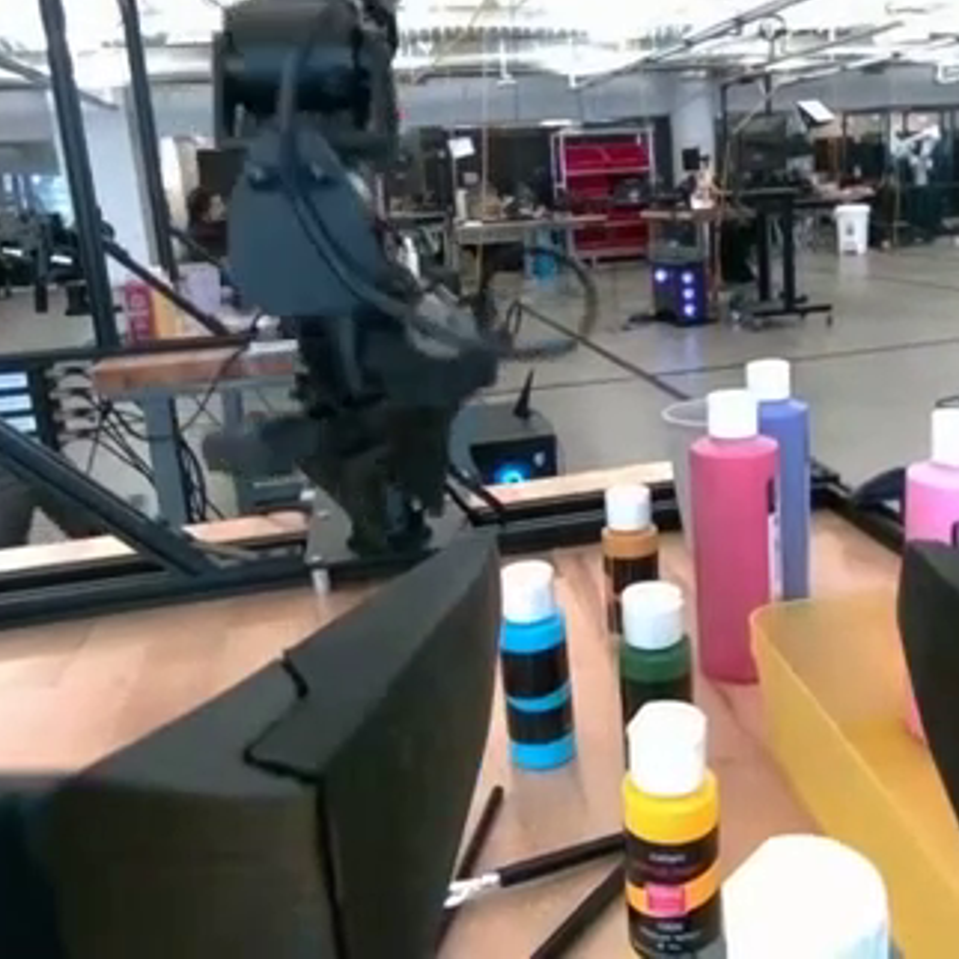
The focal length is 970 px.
How much further along its pointing direction must the tool tip go to reach the level of the small blue bottle near <537, 674>?
=> 294 mm
How far must the end effector move forward until its tips are level with the yellow bottle near <674, 912>?
=> 155 mm
How far would the fingers have to move in a straight line to touch the yellow tray near <859, 769>?
=> 283 mm
Tell me the sideways distance I'd have to cover to line up with the small blue bottle near <537, 674>.
=> Left: 51 mm
